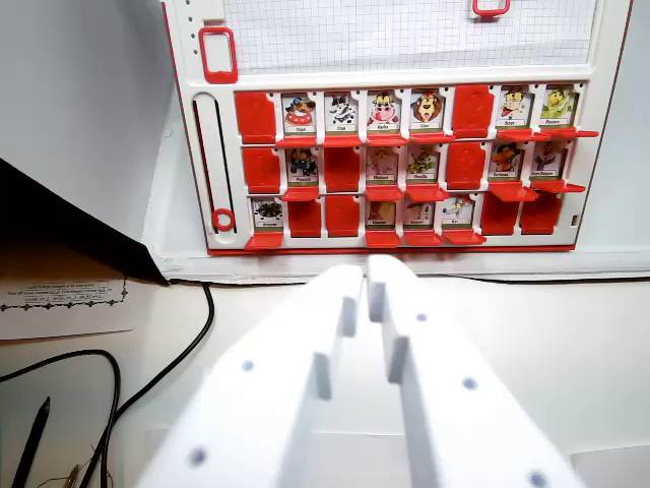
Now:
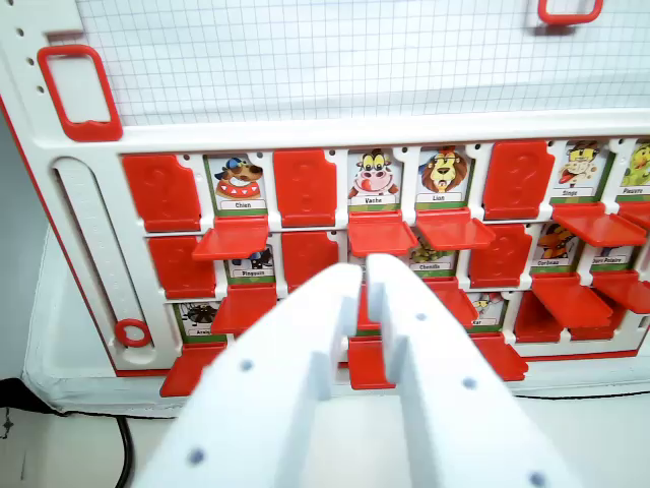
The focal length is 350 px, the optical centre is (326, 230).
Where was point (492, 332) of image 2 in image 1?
[465, 227]
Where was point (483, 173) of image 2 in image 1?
[451, 106]
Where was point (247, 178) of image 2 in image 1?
[304, 110]
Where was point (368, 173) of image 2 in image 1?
[379, 108]
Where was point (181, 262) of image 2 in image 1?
[260, 166]
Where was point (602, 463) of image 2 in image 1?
[552, 329]
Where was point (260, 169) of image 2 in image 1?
[313, 103]
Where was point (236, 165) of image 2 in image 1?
[299, 102]
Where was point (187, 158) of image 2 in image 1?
[271, 95]
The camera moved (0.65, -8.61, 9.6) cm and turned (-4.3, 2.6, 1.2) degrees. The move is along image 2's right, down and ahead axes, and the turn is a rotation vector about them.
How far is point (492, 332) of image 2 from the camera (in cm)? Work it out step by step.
Match in image 1: (465, 227)
Lens distortion: small
Without the rotation = (465, 227) rotated by (4.3, -2.6, -1.2) degrees = (447, 198)
Parallax in y = 198 - 332 = -134 px
Pixels from centre = 198 - 230 = -32 px
Depth = (focal length * move down - pixels from centre * move ahead) / parallax = (350 * (-8.61) - (-32) * 9.6) / (-134) = (-3013.5 - (-307.2)) / (-134) = -2706.3 / (-134) = 20.2 cm
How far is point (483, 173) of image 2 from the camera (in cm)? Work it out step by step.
Match in image 1: (451, 106)
Lens distortion: small
Without the rotation = (451, 106) rotated by (4.3, -2.6, -1.2) degrees = (434, 75)
Parallax in y = 75 - 173 = -98 px
Pixels from centre = 75 - 230 = -155 px
Depth = (focal length * move down - pixels from centre * move ahead) / parallax = (350 * (-8.61) - (-155) * 9.6) / (-98) = (-3013.5 - (-1488)) / (-98) = -1525.5 / (-98) = 15.6 cm
